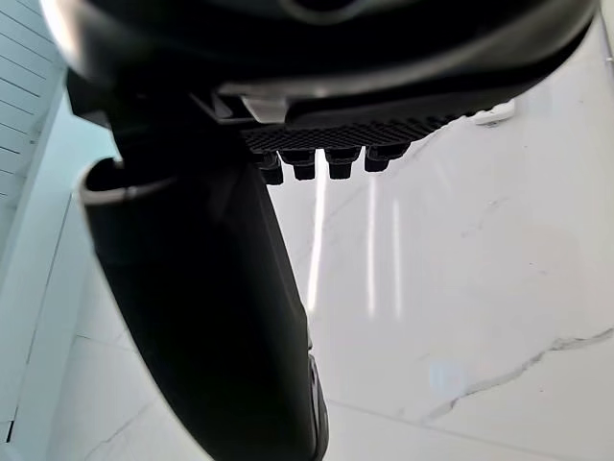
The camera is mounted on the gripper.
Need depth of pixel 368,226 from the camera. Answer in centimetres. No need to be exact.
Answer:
Estimated at 68 cm.
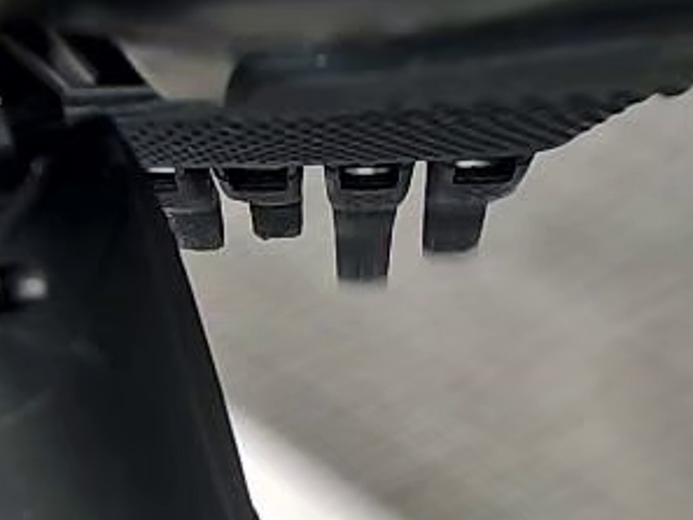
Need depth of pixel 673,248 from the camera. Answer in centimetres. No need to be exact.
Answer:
Estimated at 57 cm.
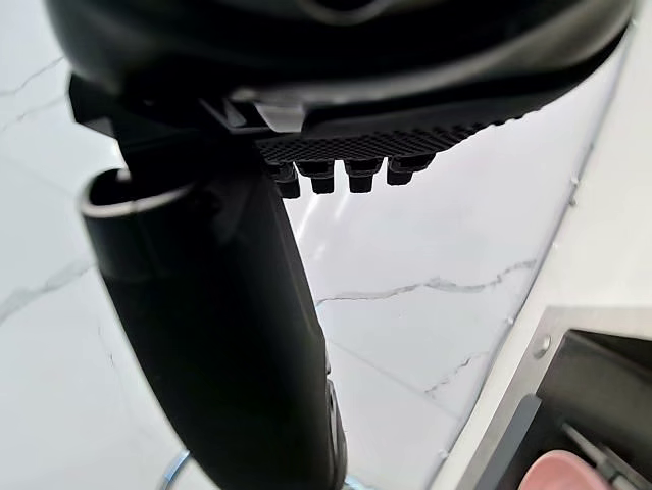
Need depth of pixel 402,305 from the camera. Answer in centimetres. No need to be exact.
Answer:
Estimated at 48 cm.
